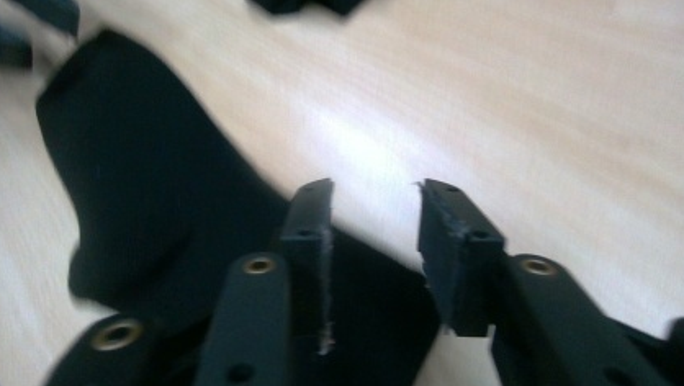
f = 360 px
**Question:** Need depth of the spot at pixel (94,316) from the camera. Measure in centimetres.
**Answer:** about 15.0 centimeters

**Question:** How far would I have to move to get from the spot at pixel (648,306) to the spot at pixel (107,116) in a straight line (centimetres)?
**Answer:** about 27.6 centimeters

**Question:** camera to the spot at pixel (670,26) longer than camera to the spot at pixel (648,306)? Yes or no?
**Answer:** yes

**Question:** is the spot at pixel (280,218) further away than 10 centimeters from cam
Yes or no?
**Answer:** yes

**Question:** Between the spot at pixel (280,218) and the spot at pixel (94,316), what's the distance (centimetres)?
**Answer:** about 8.9 centimeters

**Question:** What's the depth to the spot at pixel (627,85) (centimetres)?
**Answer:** about 18.8 centimeters

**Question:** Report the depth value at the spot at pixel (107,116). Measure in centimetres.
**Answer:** about 20.4 centimeters

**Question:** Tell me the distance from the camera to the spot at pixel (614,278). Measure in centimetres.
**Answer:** about 14.0 centimeters

